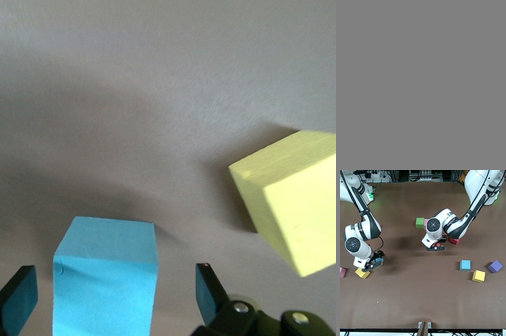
How far the fingers are from the light blue foam cube at x=105, y=276?
I estimate 1.0cm.

